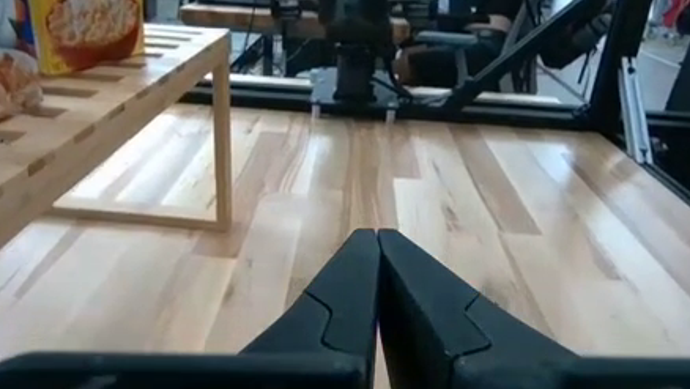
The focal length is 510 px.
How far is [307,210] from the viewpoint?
0.492 meters

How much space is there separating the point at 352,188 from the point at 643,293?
0.277 m

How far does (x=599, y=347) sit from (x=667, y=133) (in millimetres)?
549

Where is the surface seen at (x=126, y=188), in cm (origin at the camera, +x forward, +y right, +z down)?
(50.5, -21.9, -0.7)

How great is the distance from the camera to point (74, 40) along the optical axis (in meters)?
0.246

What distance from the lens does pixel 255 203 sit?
0.495 metres

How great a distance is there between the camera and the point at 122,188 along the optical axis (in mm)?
504

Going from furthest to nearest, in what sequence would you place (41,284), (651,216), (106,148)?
(651,216) → (41,284) → (106,148)

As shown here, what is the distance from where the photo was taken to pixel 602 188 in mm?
587

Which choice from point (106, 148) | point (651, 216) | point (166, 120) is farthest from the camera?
point (166, 120)

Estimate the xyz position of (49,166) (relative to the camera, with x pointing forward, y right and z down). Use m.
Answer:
(0.169, -0.100, -0.010)

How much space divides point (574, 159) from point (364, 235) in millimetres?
628

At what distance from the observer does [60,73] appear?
24.4cm

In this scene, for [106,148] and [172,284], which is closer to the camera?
[106,148]

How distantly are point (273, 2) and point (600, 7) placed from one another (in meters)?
0.467

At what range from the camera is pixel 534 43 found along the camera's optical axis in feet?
2.348

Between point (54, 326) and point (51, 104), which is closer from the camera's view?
point (51, 104)

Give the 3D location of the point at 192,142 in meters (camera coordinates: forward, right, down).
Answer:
(0.623, -0.188, -0.065)

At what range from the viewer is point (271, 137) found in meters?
0.654

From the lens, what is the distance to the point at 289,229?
460 mm

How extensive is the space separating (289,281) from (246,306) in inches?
1.64

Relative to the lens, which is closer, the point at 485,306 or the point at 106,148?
the point at 485,306

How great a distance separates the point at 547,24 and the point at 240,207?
51.0 cm
